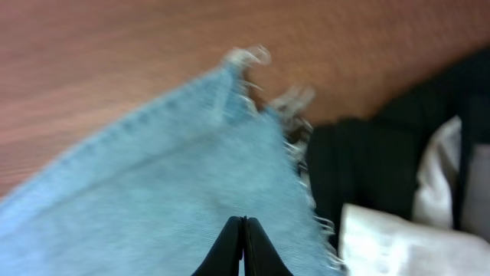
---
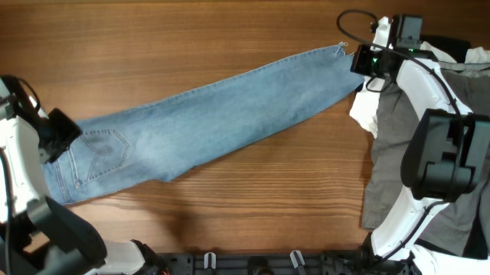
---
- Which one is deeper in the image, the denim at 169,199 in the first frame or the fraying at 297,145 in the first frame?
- The denim
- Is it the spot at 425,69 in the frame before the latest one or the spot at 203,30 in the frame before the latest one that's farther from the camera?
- The spot at 203,30 in the frame before the latest one
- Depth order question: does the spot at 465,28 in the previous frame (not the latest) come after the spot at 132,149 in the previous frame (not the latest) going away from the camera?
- No
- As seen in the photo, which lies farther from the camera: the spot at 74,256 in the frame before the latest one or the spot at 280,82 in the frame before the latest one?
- The spot at 74,256 in the frame before the latest one
